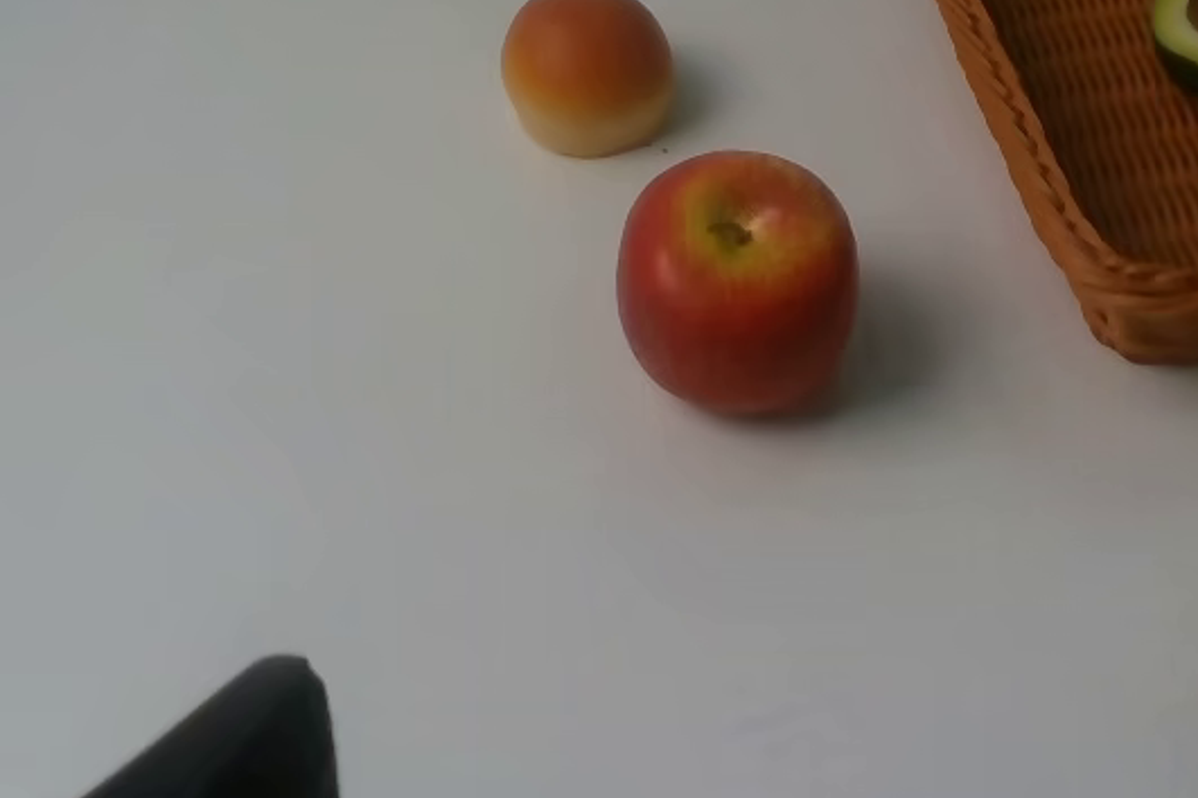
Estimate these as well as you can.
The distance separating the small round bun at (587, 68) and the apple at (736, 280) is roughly 14.4 cm.
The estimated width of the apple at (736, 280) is 7.7 cm.
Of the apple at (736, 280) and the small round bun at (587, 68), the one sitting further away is the small round bun.
